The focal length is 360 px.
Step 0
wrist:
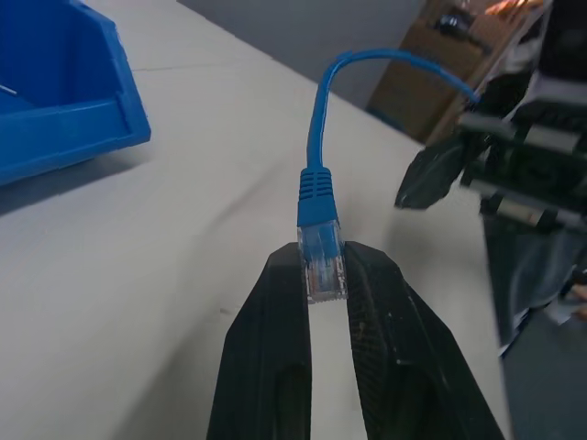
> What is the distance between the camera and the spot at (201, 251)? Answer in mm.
198 mm
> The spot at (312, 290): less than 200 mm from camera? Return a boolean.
True
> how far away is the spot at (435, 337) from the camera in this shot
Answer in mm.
64 mm
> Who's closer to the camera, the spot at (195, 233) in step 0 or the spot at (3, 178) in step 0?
The spot at (3, 178) in step 0
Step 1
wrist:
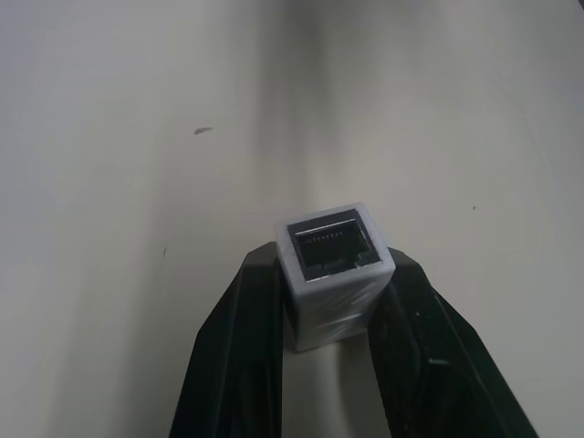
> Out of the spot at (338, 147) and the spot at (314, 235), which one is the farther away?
The spot at (338, 147)
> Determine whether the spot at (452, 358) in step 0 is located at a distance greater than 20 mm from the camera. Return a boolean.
True
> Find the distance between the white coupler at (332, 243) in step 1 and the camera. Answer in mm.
76 mm
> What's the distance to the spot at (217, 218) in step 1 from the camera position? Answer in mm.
111 mm
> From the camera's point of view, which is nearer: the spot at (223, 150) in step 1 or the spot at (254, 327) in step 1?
The spot at (254, 327) in step 1
